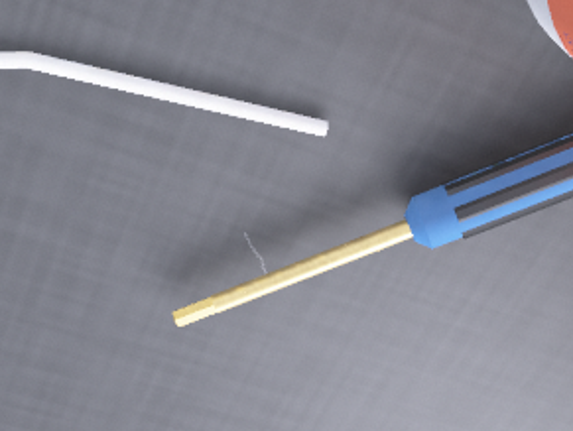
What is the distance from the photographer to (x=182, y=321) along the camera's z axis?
0.21 metres

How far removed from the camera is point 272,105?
0.19 meters

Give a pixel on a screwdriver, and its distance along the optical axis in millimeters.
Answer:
(477, 201), 198 millimeters

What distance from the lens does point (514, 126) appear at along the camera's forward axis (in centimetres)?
20.3

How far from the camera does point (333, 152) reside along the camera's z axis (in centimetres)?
20.1
